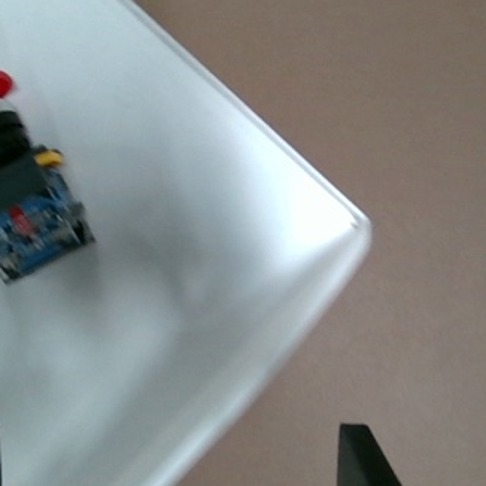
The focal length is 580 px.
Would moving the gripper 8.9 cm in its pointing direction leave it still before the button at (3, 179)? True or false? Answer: False.
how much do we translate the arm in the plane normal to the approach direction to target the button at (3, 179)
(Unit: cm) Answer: Translate 6.7 cm left and 7.1 cm up.
